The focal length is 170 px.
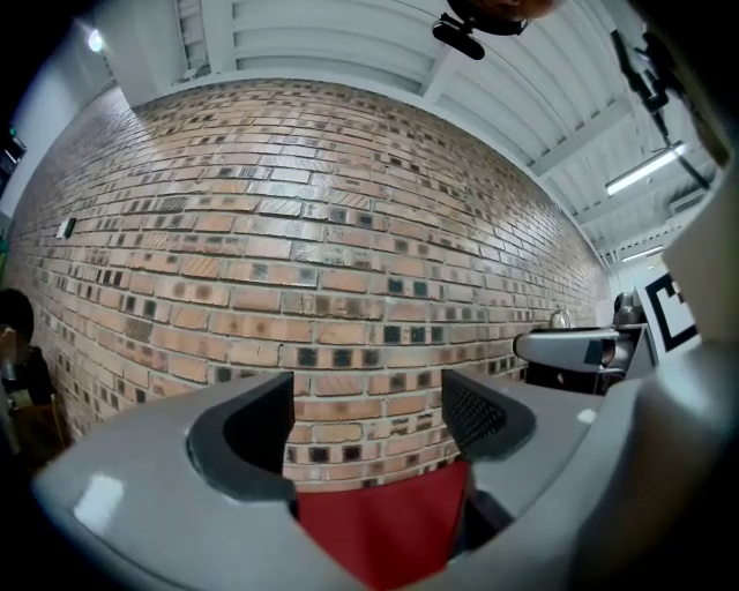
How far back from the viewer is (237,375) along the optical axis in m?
0.26

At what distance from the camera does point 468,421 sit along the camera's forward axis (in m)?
0.06

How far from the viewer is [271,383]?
0.06 m
